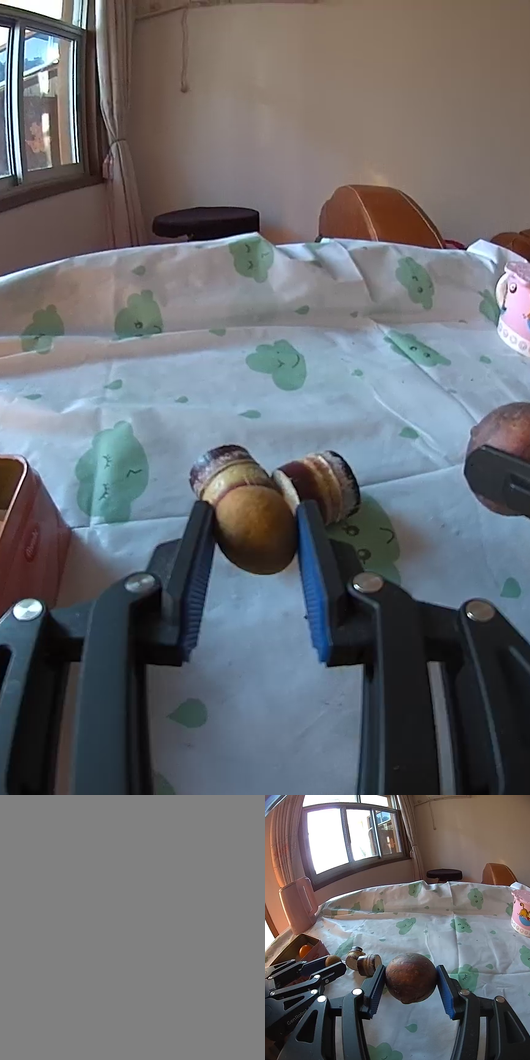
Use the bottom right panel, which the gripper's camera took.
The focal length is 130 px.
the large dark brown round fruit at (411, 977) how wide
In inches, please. 1.7 in
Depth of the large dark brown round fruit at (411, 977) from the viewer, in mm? 93 mm
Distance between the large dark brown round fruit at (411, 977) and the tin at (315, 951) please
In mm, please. 212 mm
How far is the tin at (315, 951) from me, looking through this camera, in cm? 19.4 cm
